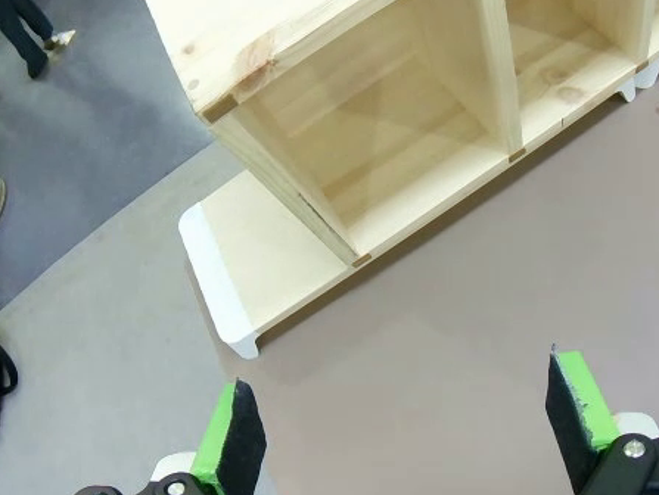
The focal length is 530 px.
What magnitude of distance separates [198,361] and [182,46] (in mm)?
1098

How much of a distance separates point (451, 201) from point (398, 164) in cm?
7.2

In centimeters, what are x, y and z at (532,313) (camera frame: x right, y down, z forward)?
(21.3, 7.0, 53.1)

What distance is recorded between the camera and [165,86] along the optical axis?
1900 mm

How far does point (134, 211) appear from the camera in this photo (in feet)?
5.228

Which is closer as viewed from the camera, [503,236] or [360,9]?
[360,9]

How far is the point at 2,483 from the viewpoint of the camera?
52.47 inches

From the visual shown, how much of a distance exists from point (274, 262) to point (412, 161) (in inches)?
7.33

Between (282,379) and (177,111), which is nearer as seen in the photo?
(282,379)

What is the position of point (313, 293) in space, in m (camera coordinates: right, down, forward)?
(-0.017, 0.049, 0.560)

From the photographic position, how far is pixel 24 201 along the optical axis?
186.3 centimetres

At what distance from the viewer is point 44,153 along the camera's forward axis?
6.365 feet

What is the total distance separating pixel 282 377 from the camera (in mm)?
556

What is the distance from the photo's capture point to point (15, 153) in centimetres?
200.7

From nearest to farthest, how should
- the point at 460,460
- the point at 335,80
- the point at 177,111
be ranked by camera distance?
the point at 460,460 → the point at 335,80 → the point at 177,111

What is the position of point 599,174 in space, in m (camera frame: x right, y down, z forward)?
(0.324, -0.086, 0.583)

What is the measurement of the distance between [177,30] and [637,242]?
0.519 meters

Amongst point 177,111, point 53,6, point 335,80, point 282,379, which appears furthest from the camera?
point 53,6

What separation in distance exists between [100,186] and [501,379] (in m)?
1.630

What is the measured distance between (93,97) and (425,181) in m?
1.882

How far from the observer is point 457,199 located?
55.3 cm

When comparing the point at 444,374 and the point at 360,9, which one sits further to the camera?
the point at 444,374

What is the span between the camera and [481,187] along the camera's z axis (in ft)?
1.994
